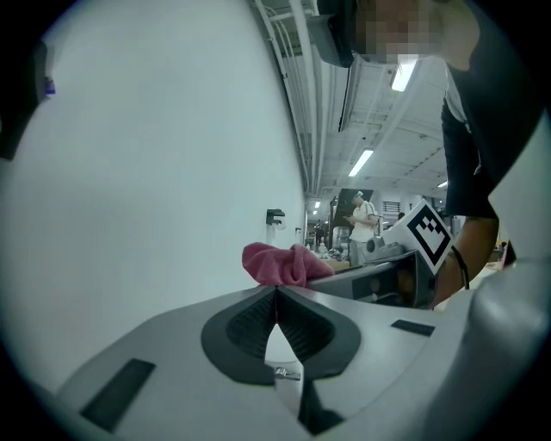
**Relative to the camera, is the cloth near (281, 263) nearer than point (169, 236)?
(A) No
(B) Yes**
(B)

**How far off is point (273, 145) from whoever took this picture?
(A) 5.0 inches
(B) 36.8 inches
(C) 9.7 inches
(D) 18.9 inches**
(B)

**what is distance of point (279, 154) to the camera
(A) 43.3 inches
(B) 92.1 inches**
(A)

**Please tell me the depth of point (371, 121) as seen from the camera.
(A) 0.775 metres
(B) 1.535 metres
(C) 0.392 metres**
(B)

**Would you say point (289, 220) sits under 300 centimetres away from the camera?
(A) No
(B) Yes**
(B)

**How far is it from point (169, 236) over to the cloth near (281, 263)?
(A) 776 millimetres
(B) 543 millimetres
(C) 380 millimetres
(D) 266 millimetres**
(D)

